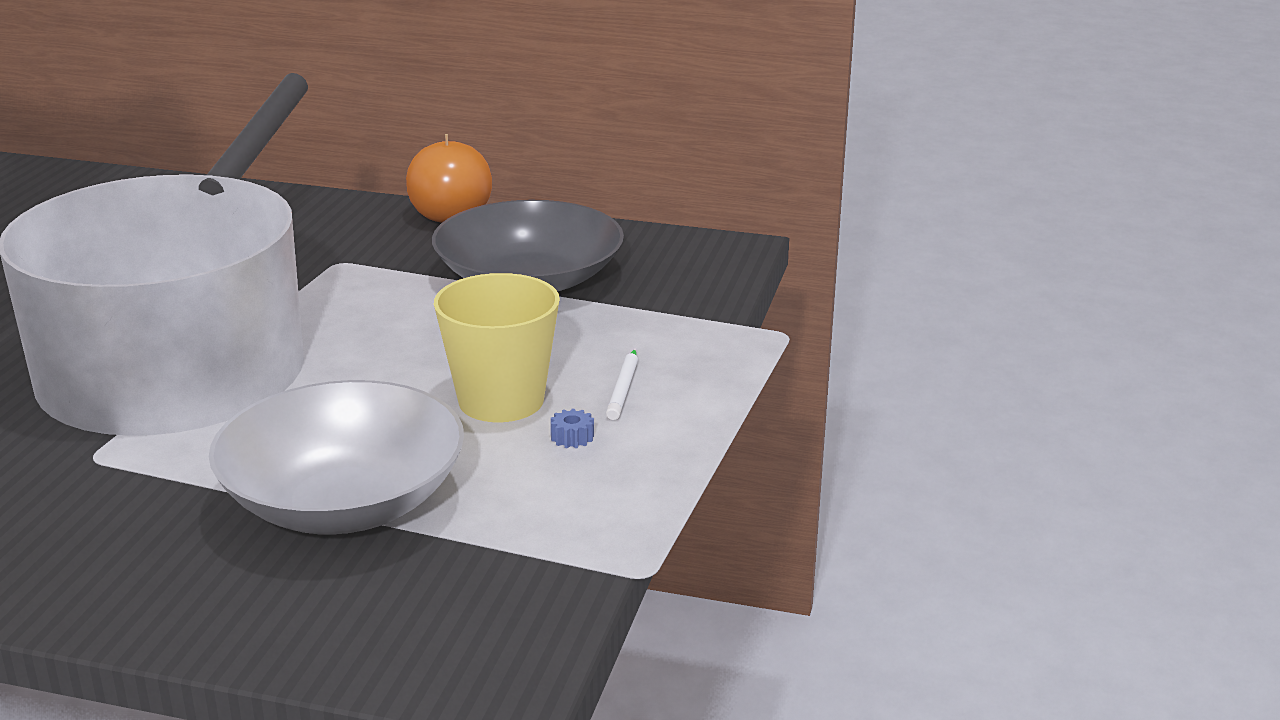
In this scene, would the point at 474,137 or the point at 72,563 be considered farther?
the point at 474,137

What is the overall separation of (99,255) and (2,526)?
0.283 m

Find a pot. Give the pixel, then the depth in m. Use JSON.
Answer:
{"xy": [165, 327], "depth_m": 1.015}

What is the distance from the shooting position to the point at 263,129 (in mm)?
1229

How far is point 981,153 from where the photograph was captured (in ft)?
10.846

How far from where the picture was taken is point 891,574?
6.419 feet

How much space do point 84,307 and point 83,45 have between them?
0.885m

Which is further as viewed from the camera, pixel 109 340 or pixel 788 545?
pixel 788 545

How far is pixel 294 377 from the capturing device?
1120 millimetres

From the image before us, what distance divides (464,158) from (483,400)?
0.356 meters

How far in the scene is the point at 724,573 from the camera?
1.884 m

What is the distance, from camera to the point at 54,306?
3.315 feet

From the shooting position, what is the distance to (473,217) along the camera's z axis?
1313 mm

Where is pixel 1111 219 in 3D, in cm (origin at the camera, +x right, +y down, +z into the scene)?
(92.4, -27.5, 298.6)

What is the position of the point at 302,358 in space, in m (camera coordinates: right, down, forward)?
(-0.253, -0.001, 1.141)

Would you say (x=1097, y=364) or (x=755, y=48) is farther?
(x=1097, y=364)

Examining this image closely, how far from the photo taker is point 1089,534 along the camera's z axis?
6.684 feet

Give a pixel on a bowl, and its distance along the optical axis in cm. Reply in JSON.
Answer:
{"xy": [529, 241], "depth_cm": 132.3}

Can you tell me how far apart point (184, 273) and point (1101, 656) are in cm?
117.3
